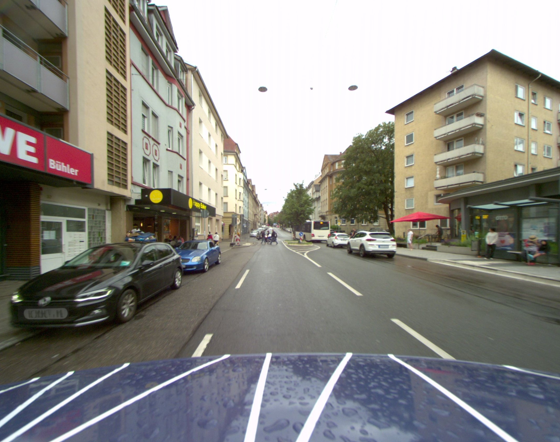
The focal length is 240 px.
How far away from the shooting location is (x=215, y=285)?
7427 millimetres

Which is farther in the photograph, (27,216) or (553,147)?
(553,147)

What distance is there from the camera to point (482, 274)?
32.2 feet

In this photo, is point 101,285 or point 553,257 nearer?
point 101,285

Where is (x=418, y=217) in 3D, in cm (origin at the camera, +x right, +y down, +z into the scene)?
(1272, -23, 2267)

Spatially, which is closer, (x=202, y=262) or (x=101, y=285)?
(x=101, y=285)

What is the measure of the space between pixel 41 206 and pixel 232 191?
39.2 m

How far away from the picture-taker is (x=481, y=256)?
13468 mm

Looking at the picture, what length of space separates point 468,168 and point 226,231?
121 feet

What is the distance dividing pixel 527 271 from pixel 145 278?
1322cm

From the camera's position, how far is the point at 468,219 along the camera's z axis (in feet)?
64.8

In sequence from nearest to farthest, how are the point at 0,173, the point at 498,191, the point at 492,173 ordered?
the point at 0,173 → the point at 498,191 → the point at 492,173

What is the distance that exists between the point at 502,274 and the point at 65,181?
15374 mm

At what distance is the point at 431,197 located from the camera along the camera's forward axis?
28470 mm

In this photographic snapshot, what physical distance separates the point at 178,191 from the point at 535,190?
918 inches

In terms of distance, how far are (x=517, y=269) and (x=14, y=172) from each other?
17.0 metres

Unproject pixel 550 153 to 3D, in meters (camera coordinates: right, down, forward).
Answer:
(30.83, -7.65, 29.27)

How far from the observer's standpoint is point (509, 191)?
16673 mm

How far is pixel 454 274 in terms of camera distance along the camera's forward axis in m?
9.45

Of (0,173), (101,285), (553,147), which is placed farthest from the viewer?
(553,147)

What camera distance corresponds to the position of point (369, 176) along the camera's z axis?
118 ft

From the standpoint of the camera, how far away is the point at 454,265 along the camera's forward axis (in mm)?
11364

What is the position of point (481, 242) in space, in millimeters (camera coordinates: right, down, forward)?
(10742, 1171, 13210)
